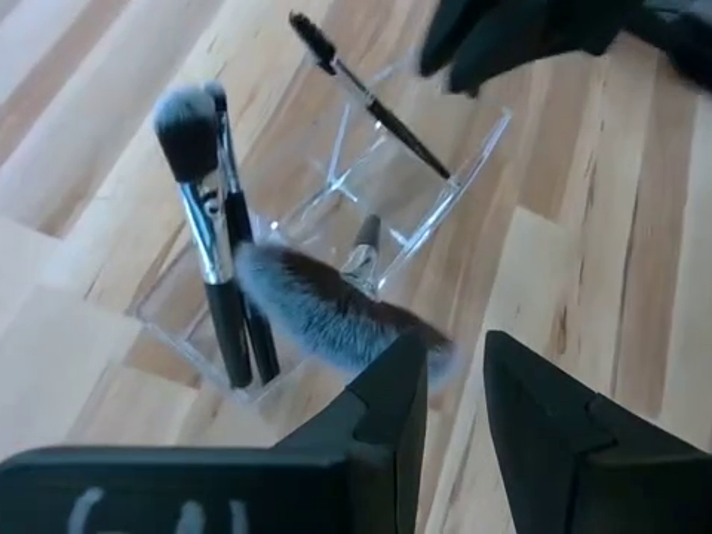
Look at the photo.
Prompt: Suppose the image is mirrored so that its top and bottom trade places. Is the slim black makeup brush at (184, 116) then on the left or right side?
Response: left

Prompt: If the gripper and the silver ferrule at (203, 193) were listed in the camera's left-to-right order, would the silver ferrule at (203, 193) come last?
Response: no

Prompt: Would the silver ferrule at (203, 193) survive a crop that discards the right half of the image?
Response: yes

